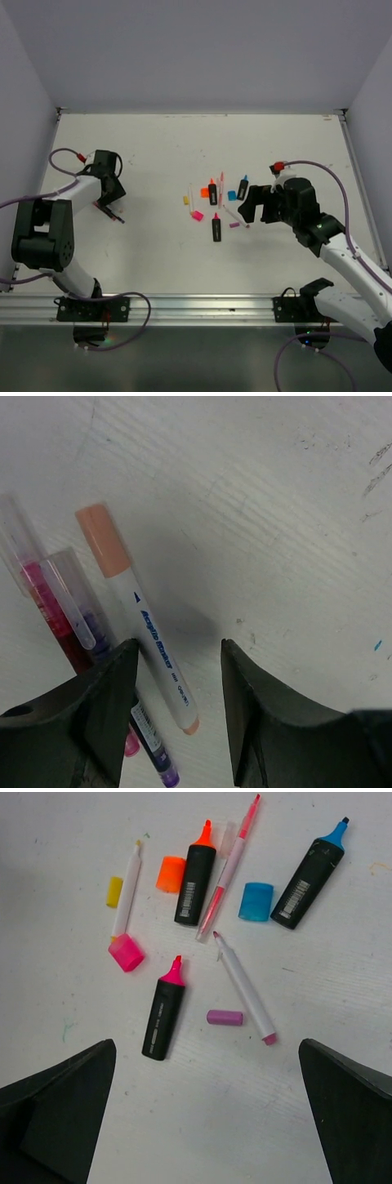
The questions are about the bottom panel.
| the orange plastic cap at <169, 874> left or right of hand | left |
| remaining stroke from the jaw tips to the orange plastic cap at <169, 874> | 204 mm |
